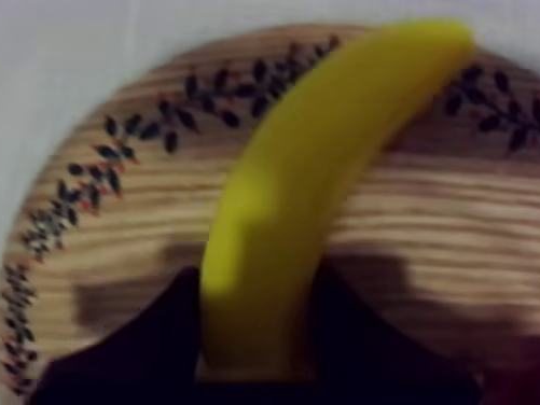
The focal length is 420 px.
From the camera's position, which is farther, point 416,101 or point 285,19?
point 285,19

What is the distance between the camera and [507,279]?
121mm

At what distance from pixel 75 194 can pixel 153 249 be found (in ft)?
0.127

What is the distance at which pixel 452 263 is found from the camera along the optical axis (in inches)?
4.98

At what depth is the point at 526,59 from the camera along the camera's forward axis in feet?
0.403

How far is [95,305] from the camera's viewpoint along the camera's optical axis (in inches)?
5.97

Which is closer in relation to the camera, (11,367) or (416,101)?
(416,101)

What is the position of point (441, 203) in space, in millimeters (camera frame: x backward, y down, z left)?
(-125, 0, -54)

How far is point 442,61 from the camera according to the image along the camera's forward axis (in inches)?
4.64

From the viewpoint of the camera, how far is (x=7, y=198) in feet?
0.560

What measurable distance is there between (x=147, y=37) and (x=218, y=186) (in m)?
0.071

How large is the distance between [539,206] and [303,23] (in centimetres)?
9.8

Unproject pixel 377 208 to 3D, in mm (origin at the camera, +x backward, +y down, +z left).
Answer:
(-131, 2, -34)

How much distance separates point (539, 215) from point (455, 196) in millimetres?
30

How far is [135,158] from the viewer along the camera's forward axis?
0.145 m

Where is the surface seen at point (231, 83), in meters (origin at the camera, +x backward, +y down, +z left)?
(-0.137, -0.040, 0.013)

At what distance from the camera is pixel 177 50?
151 mm

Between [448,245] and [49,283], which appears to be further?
[49,283]

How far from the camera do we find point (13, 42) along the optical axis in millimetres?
173

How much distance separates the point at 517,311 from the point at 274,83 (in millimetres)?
113

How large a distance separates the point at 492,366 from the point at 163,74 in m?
0.155
